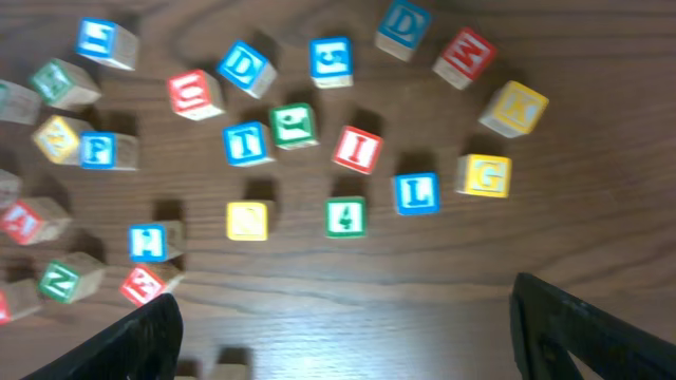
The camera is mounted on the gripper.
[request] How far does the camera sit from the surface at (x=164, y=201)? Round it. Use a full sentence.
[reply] The surface at (x=164, y=201) is at a depth of 0.31 m.
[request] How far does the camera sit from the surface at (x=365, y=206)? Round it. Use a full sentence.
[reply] The surface at (x=365, y=206) is at a depth of 0.30 m.
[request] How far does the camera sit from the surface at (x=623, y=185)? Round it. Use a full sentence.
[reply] The surface at (x=623, y=185) is at a depth of 0.28 m.
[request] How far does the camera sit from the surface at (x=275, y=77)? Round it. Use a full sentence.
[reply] The surface at (x=275, y=77) is at a depth of 0.30 m.
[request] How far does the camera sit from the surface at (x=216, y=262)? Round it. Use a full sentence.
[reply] The surface at (x=216, y=262) is at a depth of 0.31 m.
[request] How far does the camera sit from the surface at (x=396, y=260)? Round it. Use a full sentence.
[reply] The surface at (x=396, y=260) is at a depth of 0.30 m.
